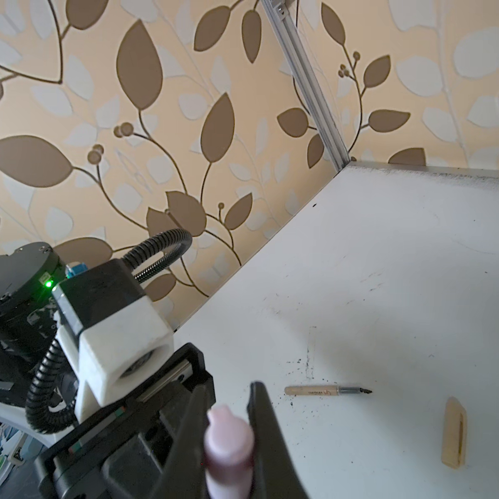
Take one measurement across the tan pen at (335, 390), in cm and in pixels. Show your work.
Physical span ≈ 11.6 cm
Edge pixels: (284, 390), (370, 390)
Span in the image = 370 - 284 = 86 px
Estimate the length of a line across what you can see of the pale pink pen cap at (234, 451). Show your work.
Physical span ≈ 1.2 cm
Edge pixels: (205, 451), (252, 451)
Span in the image = 252 - 205 = 47 px
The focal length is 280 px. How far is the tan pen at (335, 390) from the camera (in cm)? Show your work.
Depth = focal length * physical span / span in the image = 280 * 11.6 / 86 = 37.8 cm
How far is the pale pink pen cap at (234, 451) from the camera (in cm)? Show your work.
Depth = focal length * physical span / span in the image = 280 * 1.2 / 47 = 7.1 cm
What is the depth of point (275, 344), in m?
0.500
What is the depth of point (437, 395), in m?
0.319
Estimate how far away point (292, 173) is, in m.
0.794
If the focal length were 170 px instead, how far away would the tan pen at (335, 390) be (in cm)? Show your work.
Depth = focal length * physical span / span in the image = 170 * 11.6 / 86 = 22.9 cm
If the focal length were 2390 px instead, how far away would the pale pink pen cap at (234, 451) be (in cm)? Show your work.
Depth = focal length * physical span / span in the image = 2390 * 1.2 / 47 = 61.0 cm
